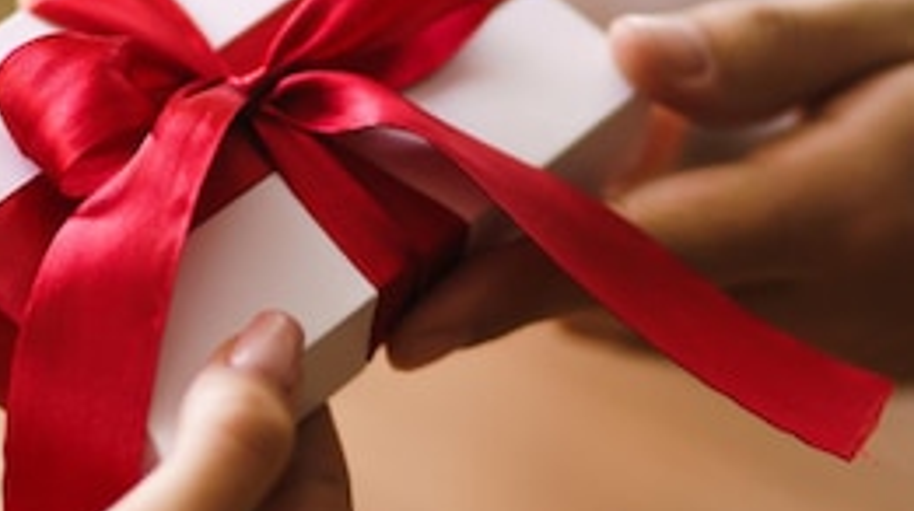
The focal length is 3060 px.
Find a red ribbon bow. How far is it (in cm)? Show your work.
Pixel: (299, 120)
Edges: (40, 169), (887, 386)
Apparent size = √((887 − 40)² + (386 − 169)²) = 874 px
True size ≈ 14.2 cm
Distance from the camera = focal length × true size ÷ apparent size = 3060 × 14.2 ÷ 874 = 49.7 cm
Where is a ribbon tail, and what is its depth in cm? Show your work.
Pixel: (670, 299)
Edges: (397, 106), (866, 435)
Apparent size = √((866 − 397)² + (435 − 106)²) = 573 px
True size ≈ 9.3 cm
Distance from the camera = focal length × true size ÷ apparent size = 3060 × 9.3 ÷ 573 = 49.7 cm
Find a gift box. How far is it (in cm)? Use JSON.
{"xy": [236, 166], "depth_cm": 49.9}
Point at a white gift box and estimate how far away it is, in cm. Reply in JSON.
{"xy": [264, 229], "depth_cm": 49.3}
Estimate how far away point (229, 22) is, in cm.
52.6
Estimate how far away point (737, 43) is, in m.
0.534
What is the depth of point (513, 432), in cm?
64.7
